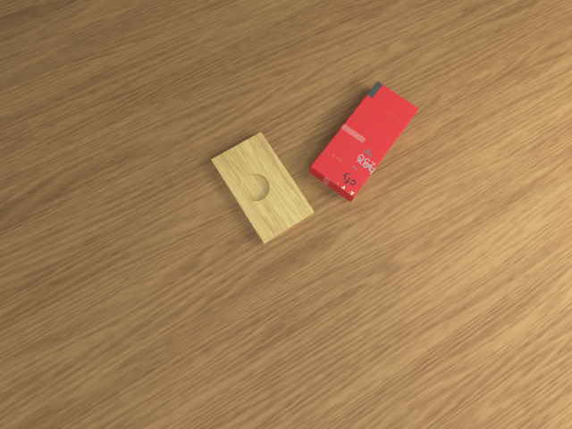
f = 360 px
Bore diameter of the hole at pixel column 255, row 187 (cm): 4 centimeters
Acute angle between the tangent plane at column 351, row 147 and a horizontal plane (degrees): 0°
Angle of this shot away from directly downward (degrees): 15°
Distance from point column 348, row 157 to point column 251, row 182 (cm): 13 centimeters
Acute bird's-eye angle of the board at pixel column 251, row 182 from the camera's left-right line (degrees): 57°
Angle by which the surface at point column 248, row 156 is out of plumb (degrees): 90°
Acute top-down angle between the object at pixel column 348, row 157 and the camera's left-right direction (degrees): 53°
